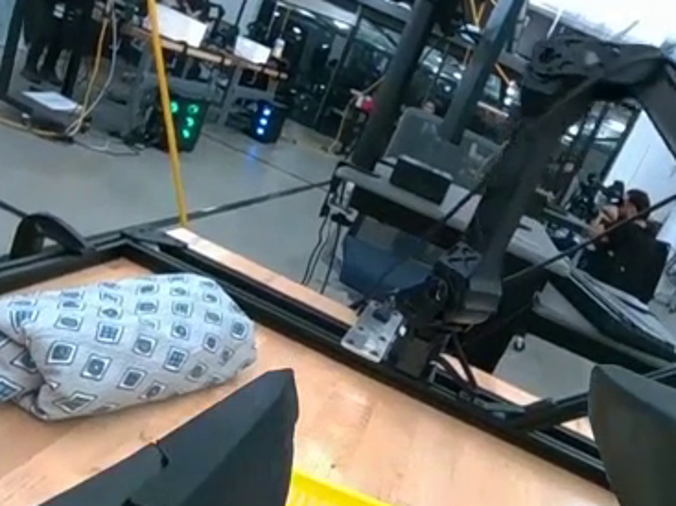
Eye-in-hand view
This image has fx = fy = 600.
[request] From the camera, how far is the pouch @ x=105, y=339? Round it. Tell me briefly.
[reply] The depth of the pouch @ x=105, y=339 is 44 centimetres.
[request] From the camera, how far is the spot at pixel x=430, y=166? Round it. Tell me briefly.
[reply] The depth of the spot at pixel x=430, y=166 is 113 centimetres.
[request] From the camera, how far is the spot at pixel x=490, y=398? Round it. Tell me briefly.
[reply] The depth of the spot at pixel x=490, y=398 is 70 centimetres.
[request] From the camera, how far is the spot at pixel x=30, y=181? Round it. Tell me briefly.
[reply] The depth of the spot at pixel x=30, y=181 is 315 centimetres.
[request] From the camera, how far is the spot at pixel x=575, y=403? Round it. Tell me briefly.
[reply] The depth of the spot at pixel x=575, y=403 is 65 centimetres.
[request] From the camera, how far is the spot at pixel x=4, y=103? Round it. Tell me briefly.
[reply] The depth of the spot at pixel x=4, y=103 is 416 centimetres.
